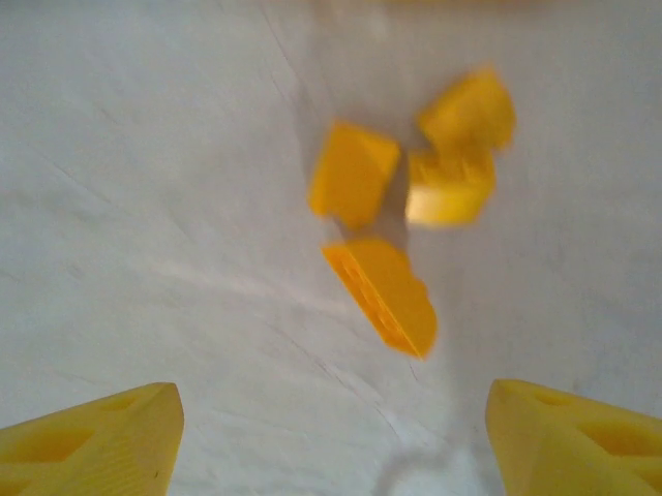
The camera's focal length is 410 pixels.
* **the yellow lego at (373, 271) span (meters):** 0.060
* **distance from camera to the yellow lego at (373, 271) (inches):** 6.9
